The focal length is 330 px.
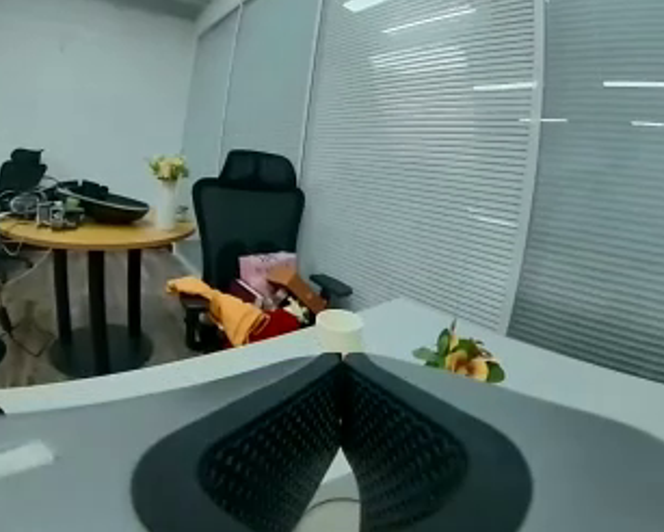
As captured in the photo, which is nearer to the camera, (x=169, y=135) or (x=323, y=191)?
(x=323, y=191)

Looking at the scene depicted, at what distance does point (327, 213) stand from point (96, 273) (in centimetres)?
105.9

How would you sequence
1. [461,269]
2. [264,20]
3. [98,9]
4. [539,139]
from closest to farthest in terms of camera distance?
[539,139] < [461,269] < [264,20] < [98,9]

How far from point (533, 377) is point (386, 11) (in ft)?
4.327

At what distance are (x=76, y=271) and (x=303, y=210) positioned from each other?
7.276 ft

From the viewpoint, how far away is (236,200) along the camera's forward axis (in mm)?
1328

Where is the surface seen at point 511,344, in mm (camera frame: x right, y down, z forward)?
(394, 188, 683)

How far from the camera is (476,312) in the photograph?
0.960m

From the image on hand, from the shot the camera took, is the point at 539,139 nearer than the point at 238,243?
Yes

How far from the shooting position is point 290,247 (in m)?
1.498

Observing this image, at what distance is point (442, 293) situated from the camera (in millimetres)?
1044

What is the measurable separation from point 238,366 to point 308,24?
162.8 centimetres

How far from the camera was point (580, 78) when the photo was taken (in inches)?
24.64

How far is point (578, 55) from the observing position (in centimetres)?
61.1

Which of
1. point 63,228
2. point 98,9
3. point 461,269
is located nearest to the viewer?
point 461,269

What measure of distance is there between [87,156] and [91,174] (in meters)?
0.164

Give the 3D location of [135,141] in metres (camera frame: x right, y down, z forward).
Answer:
(-1.891, -1.106, 2.717)

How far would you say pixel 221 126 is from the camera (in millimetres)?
2198

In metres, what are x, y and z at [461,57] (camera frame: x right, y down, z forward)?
(0.416, -0.652, 0.859)

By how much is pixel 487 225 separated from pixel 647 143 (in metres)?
0.481

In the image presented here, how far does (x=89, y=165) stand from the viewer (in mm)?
2556

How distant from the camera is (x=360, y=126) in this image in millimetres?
1217

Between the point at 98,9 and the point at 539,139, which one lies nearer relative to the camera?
the point at 539,139
